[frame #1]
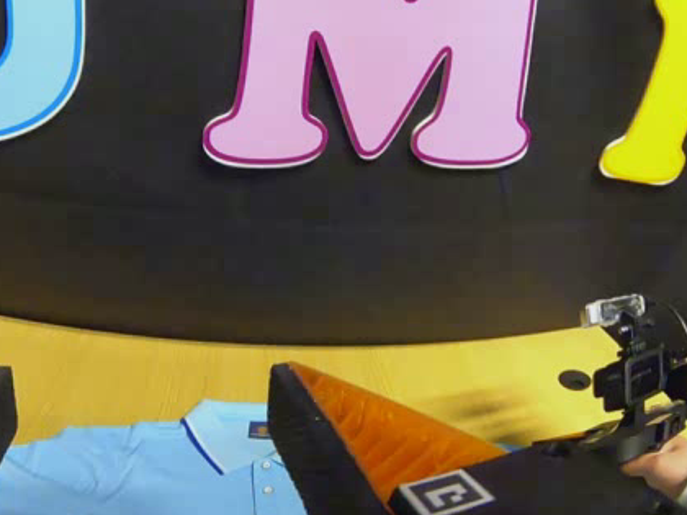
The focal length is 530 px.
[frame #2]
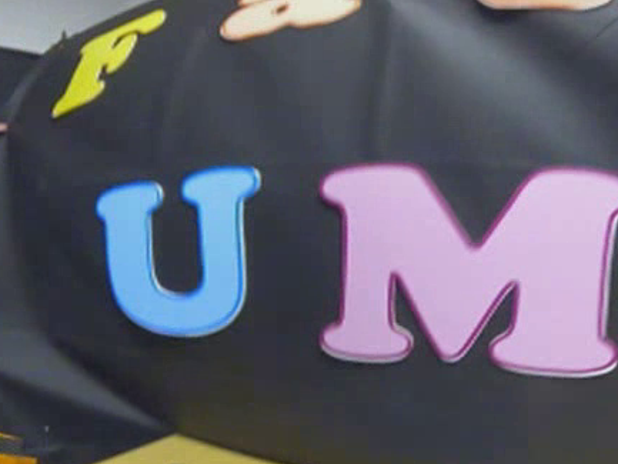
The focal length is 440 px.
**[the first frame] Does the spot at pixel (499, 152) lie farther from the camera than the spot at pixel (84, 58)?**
Yep

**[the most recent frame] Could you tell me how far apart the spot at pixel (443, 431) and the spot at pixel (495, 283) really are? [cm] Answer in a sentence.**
A straight line from the spot at pixel (443, 431) to the spot at pixel (495, 283) would be 24.5 cm long.

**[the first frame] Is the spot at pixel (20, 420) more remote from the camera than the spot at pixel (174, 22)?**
Yep

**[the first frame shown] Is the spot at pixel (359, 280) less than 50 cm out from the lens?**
Nope

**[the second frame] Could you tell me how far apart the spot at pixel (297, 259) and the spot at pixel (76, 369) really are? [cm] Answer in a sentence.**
The straight-line distance between the spot at pixel (297, 259) and the spot at pixel (76, 369) is 50.2 cm.

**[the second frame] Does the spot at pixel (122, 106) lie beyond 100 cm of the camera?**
Nope

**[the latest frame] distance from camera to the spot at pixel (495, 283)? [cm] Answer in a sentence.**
In camera coordinates, the spot at pixel (495, 283) has a depth of 44.7 cm.

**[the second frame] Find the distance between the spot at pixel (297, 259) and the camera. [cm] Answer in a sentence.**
The z-distance from the camera to the spot at pixel (297, 259) is 55.9 cm.

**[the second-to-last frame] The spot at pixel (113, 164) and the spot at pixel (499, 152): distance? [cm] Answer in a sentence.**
The vector from the spot at pixel (113, 164) to the spot at pixel (499, 152) has a length of 40.1 cm.

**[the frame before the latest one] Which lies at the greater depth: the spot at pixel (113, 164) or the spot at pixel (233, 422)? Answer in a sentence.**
When the spot at pixel (113, 164) and the spot at pixel (233, 422) are compared by camera distance, the farther is the spot at pixel (233, 422).

